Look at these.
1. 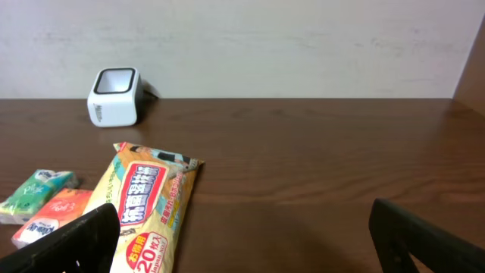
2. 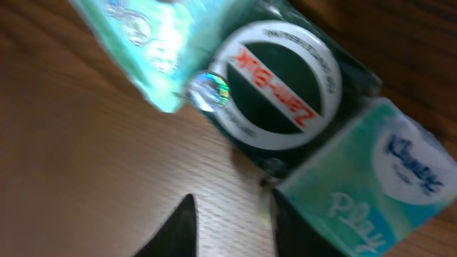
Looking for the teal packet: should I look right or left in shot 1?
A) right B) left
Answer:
B)
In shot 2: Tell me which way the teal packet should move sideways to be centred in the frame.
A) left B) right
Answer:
A)
